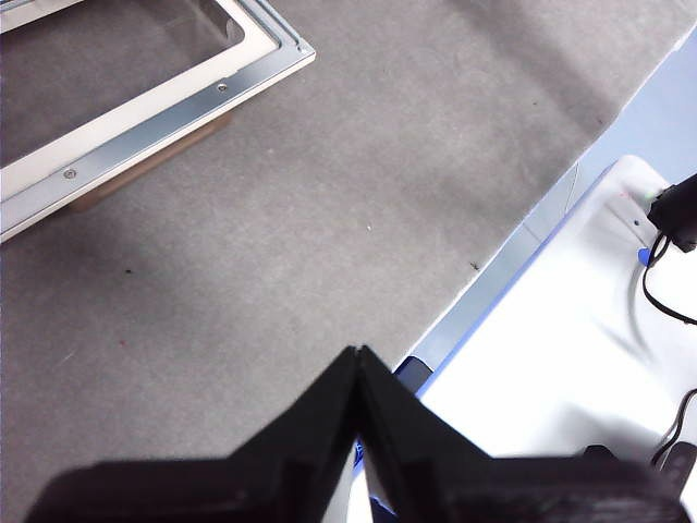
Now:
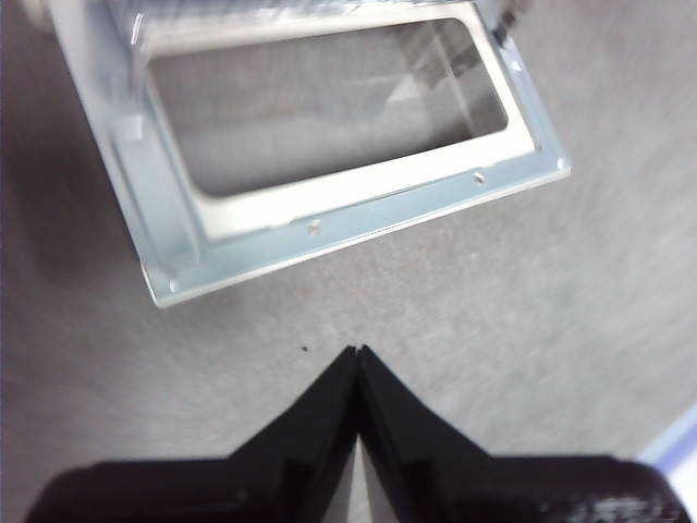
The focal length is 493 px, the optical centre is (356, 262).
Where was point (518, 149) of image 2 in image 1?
[260, 52]
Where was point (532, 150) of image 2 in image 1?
[273, 49]
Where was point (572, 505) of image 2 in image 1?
on the gripper
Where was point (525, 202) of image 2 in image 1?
[309, 92]
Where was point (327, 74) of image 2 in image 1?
[81, 54]
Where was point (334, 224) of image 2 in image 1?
[94, 161]
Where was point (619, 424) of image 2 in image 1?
[457, 241]
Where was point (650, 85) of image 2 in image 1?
out of view
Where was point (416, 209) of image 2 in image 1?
[168, 126]
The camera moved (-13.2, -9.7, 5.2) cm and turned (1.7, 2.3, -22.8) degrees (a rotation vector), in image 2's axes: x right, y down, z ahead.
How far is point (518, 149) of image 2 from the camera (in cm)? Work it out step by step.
Same point in image 1: (260, 52)
Lens distortion: small
Corrected for the turn = (260, 52) rotated by (-1.7, -2.3, 22.8) degrees = (327, 43)
Parallax in x = 327 - 518 = -191 px
Pixels from centre = 327 - 356 = -29 px
Depth = (focal length × move right - pixels from centre × move ahead) / parallax = (493 × (-13.2) - (-29) × 5.2) / (-191) = (-6507.6 - (-150.8)) / (-191) = -6356.8 / (-191) = 33.3 cm
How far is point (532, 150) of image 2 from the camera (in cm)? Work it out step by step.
Same point in image 1: (273, 49)
Lens distortion: small
Corrected for the turn = (273, 49) rotated by (-1.7, -2.3, 22.8) degrees = (340, 46)
Parallax in x = 340 - 532 = -192 px
Pixels from centre = 340 - 356 = -16 px
Depth = (focal length × move right - pixels from centre × move ahead) / parallax = (493 × (-13.2) - (-16) × 5.2) / (-192) = (-6507.6 - (-83.2)) / (-192) = -6424.4 / (-192) = 33.5 cm
